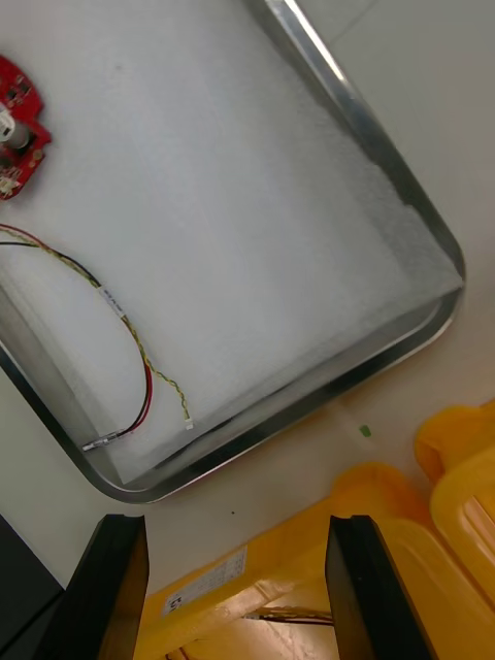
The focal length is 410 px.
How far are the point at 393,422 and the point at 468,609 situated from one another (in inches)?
3.87

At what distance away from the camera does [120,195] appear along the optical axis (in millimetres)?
247

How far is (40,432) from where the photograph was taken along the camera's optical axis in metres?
0.305

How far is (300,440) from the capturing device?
0.876ft

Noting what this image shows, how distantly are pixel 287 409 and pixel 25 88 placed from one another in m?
0.246

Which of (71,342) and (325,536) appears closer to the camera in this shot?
(325,536)

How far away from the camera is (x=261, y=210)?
23.4 centimetres

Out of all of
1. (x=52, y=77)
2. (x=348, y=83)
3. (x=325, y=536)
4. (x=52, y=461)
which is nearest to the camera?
(x=348, y=83)

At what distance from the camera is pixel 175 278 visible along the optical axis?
25.1 cm

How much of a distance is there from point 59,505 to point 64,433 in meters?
0.096

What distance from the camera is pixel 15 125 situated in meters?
0.232

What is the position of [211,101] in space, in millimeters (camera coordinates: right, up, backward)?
(-15, 128, -226)

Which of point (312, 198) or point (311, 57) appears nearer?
point (311, 57)

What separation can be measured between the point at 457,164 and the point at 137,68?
0.186 metres

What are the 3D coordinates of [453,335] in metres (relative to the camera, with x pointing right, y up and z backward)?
(0.125, -0.003, -0.235)

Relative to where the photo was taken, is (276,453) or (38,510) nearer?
(276,453)

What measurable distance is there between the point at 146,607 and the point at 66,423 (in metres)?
0.156

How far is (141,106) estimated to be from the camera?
0.234 metres

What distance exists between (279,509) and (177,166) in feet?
0.766

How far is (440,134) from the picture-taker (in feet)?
0.703

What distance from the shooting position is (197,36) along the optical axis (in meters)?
0.221

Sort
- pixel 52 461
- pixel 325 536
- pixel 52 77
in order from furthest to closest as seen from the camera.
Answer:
pixel 52 461 > pixel 52 77 > pixel 325 536

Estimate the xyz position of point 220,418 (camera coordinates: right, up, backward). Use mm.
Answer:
(-12, -57, -263)
